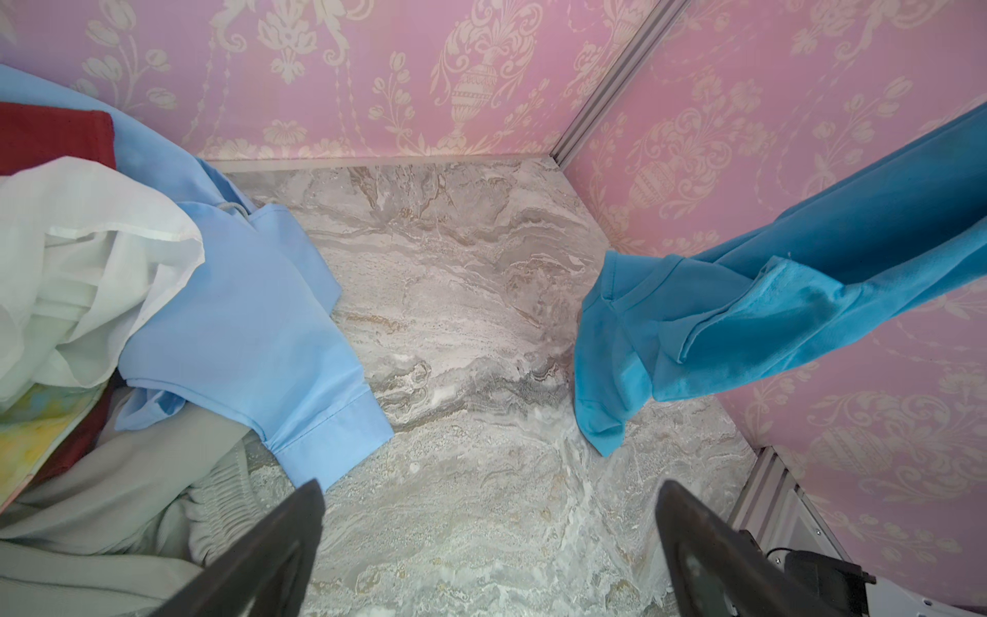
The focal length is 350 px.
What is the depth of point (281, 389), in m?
0.282
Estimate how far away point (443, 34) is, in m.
0.458
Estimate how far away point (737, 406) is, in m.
0.699
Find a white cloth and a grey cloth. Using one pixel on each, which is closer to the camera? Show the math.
White cloth: at (101, 245), depth ≈ 24.9 cm
Grey cloth: at (104, 536), depth ≈ 22.1 cm
Comparison: 22.1 < 24.9
Closer to the camera: grey cloth
